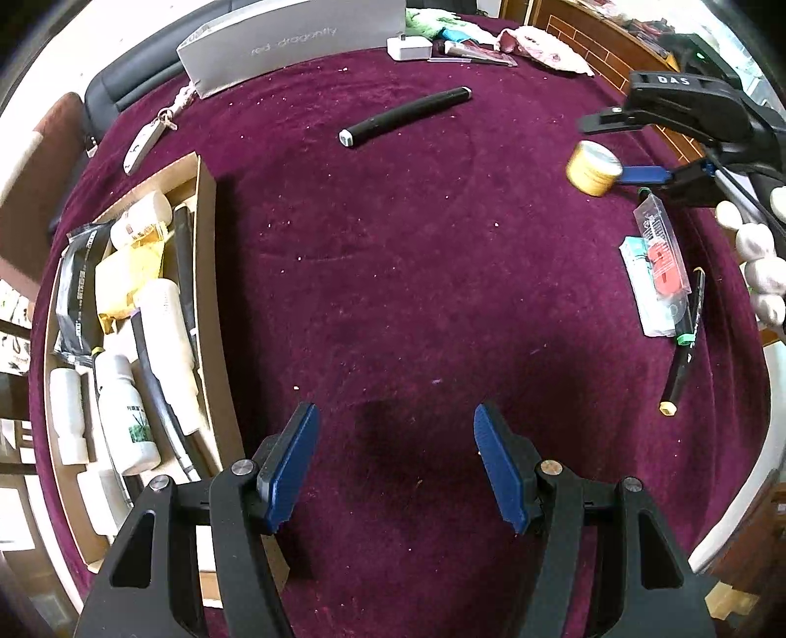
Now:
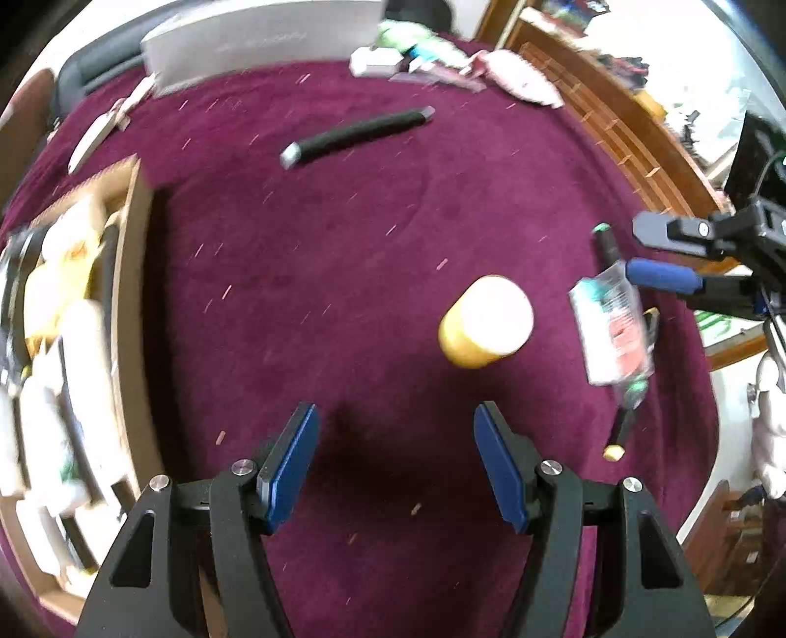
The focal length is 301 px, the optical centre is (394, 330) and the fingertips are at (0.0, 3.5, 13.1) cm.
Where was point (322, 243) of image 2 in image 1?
[381, 215]
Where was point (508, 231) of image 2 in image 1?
[554, 196]
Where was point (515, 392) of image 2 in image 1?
[569, 347]
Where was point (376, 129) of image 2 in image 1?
[419, 110]
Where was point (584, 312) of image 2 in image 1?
[631, 267]
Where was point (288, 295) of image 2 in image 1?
[354, 262]
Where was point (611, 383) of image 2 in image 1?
[662, 338]
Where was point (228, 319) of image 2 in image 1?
[299, 286]
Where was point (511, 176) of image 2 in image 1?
[553, 144]
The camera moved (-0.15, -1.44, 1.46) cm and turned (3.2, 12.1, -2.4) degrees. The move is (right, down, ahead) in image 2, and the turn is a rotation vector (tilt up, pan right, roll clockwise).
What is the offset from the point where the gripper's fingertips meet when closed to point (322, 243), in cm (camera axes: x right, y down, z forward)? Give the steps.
Match in image 1: (381, 215)
Lens distortion: too large to triangulate
Depth ≈ 17.5 cm
Right of the camera ≈ -4.4 cm
Down from the camera ≈ -5.3 cm
From the fingertips = (right, down, depth) - fingertips = (-4.4, -5.3, 17.5) - (0.0, 3.5, 13.1) = (-4.4, -8.8, 4.4) cm
Between the fingers? no
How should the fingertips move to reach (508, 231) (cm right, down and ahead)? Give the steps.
Match in image 1: (554, 196)
Lens distortion: too large to triangulate
Depth ≈ 21.0 cm
Right of the camera ≈ 8.8 cm
Down from the camera ≈ -7.5 cm
From the fingertips = (right, down, depth) - fingertips = (8.8, -7.5, 21.0) - (0.0, 3.5, 13.1) = (8.8, -11.0, 7.9) cm
Between the fingers? no
